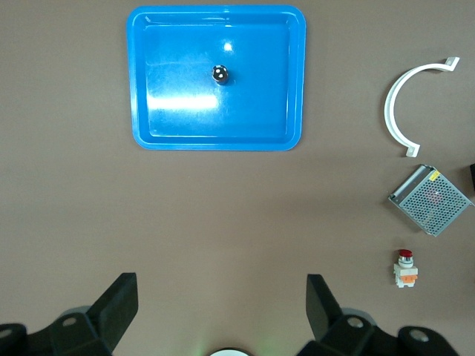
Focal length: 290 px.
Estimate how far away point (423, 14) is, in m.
0.539
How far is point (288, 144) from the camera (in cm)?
57.0
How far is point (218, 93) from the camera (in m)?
0.576
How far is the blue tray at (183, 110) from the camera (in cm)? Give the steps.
True size ~ 33.3 cm
Edges: (130, 77), (303, 77)
Apparent size = 303 - 130 = 173 px
Depth = focal length * true size / apparent size = 290 * 33.3 / 173 = 55.8 cm
